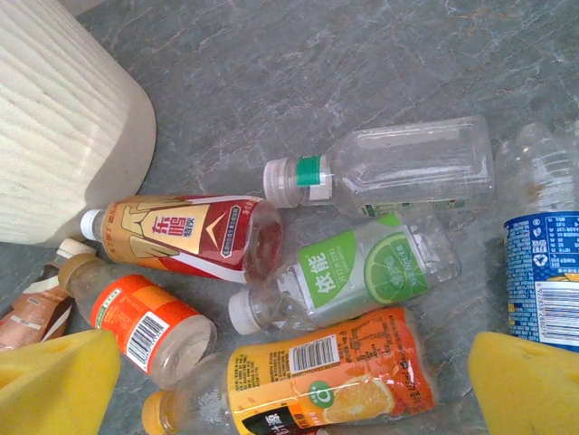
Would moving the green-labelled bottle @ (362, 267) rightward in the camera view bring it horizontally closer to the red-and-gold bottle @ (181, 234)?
no

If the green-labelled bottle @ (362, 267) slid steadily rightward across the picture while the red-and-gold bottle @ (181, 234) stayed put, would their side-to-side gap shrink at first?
no

